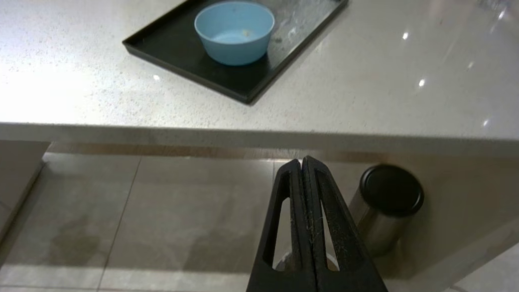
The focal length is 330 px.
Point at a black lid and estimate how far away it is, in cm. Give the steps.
Position in the image: (392, 192)
Edges: (362, 176), (421, 205)
Size in pixels = sqrt((421 - 362)^2 + (205 - 176)^2) = 66 px
True size ≈ 20.3 cm
Depth = focal length * true size / size in pixels = 330 * 20.3 / 66 = 101.5 cm
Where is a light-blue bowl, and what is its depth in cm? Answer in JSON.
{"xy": [233, 23], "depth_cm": 55.0}
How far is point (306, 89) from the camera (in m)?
0.493
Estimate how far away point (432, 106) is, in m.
0.481
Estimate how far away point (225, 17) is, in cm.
54.3
